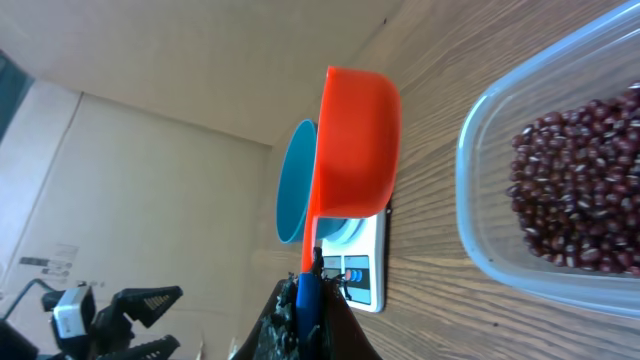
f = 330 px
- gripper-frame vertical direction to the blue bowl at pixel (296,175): down
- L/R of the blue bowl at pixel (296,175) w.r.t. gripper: left
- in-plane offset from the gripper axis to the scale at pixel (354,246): 4.5 centimeters to the right; 17.8 centimeters down
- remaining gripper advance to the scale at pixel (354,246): 26.8 centimeters
